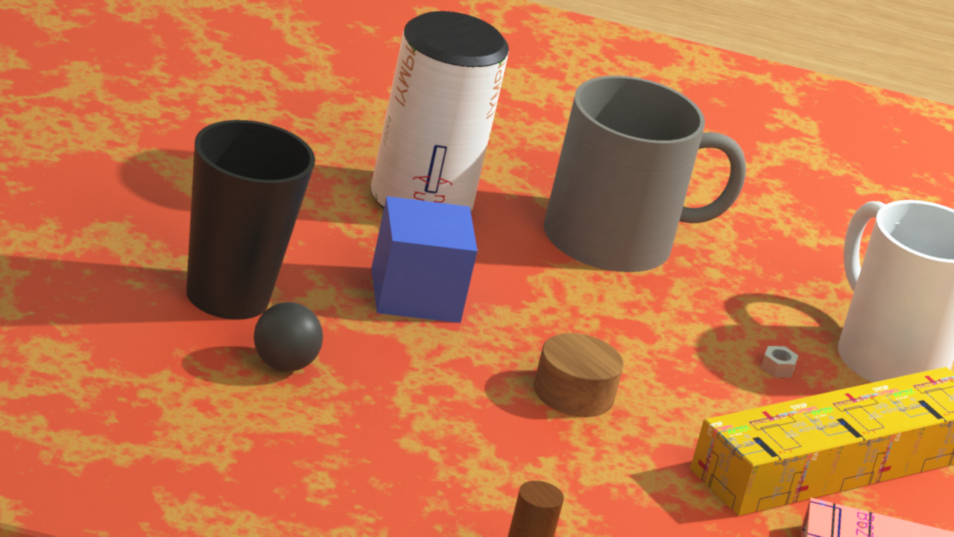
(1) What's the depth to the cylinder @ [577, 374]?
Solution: 1.95 m
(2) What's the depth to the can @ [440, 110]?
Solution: 2.06 m
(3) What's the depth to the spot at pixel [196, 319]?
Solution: 1.97 m
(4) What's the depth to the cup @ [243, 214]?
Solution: 1.93 m
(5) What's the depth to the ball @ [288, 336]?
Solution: 1.91 m
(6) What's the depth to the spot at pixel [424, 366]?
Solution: 1.97 m
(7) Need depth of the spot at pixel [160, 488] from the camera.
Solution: 1.82 m
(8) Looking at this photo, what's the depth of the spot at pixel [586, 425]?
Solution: 1.95 m
